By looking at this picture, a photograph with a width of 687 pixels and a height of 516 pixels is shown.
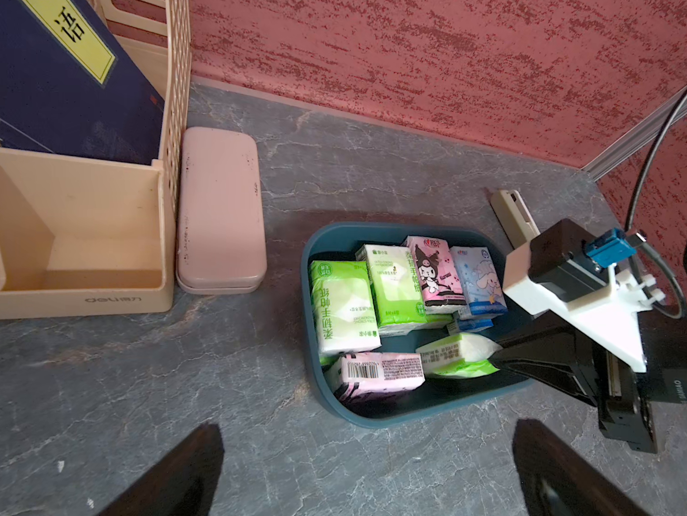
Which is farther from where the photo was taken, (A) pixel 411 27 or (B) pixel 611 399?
(A) pixel 411 27

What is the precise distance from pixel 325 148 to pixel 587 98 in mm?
516

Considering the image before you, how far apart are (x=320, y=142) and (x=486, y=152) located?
0.332 metres

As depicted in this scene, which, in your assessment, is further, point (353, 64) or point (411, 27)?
point (353, 64)

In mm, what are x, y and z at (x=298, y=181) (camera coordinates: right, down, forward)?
(-52, -85, 376)

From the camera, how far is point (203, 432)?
3.55 inches

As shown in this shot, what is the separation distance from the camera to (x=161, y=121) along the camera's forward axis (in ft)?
1.019

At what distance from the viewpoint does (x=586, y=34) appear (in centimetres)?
44.3

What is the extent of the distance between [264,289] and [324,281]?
7.3 centimetres

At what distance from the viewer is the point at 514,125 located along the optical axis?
0.578m

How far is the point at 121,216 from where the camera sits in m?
0.245

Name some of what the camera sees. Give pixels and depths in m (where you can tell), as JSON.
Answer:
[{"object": "box", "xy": [314, 256]}, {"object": "green packet", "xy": [455, 354], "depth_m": 0.251}, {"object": "slim pink case", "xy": [218, 208], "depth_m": 0.291}]

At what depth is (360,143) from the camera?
17.58 inches

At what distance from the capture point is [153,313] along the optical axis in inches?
10.33

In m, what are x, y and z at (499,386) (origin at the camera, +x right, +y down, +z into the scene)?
(0.140, 0.107, 0.262)

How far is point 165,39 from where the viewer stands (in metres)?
0.380

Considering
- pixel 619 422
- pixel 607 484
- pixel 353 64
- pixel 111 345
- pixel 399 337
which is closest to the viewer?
pixel 607 484

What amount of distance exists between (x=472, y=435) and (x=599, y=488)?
11.05 inches
